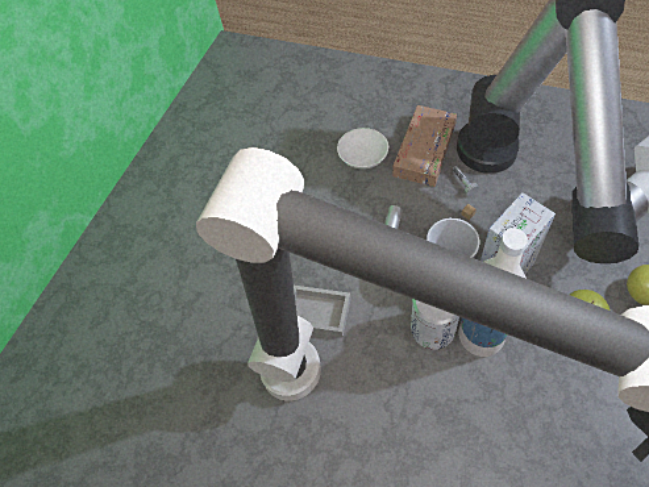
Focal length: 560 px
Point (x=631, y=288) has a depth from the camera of 880 mm.
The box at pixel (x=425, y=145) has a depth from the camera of 1079 mm.
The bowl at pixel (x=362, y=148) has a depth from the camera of 1131 mm.
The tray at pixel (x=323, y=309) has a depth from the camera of 958 mm.
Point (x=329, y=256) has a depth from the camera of 480 mm.
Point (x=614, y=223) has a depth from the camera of 778 mm.
